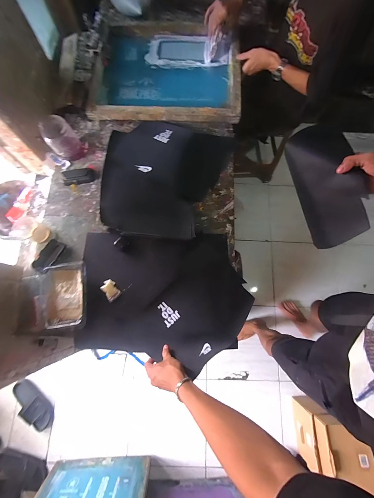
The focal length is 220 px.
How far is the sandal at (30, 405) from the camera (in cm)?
111.5
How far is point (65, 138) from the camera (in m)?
0.679
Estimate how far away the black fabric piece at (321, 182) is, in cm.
49.3
